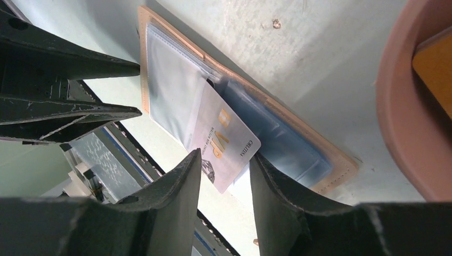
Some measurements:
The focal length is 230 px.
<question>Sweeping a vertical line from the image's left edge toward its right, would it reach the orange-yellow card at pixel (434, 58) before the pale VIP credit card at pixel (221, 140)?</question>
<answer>no</answer>
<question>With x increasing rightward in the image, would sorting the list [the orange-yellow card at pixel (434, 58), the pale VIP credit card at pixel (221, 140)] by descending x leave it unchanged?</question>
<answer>yes</answer>
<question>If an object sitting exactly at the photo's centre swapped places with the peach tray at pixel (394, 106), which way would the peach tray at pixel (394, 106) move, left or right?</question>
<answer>left</answer>
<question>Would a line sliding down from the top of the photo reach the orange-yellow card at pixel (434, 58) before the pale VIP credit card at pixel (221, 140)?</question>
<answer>yes</answer>
